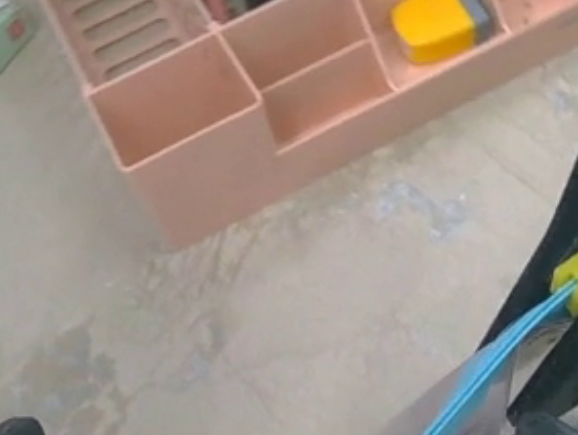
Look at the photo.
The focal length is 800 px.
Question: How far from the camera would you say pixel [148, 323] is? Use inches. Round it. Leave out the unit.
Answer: 19

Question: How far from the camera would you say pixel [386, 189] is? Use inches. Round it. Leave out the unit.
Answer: 20

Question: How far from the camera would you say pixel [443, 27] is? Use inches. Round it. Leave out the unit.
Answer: 20

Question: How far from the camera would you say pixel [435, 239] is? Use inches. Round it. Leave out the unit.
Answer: 19

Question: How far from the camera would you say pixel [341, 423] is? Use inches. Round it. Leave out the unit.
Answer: 17

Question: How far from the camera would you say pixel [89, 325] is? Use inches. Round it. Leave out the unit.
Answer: 19

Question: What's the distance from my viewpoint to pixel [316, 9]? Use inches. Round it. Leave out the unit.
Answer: 19

